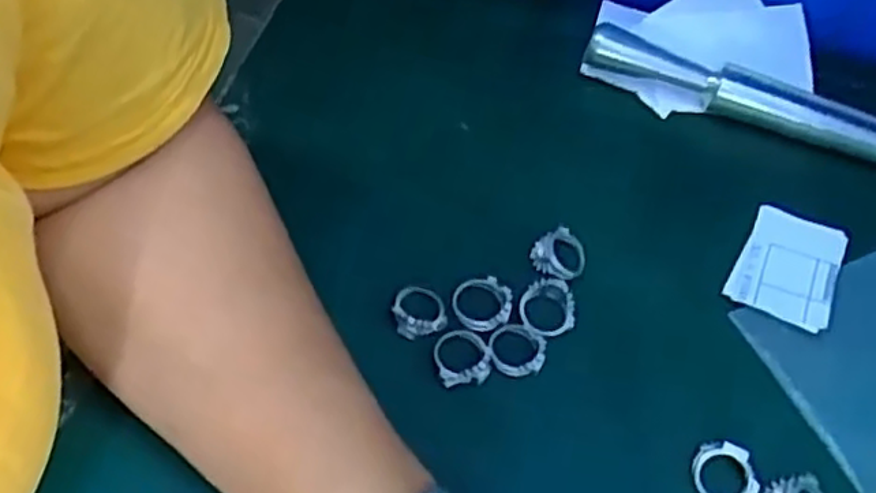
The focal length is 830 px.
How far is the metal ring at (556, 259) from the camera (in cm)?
34.8
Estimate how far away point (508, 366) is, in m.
0.322
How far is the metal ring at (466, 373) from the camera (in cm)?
32.8
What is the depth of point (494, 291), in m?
0.333
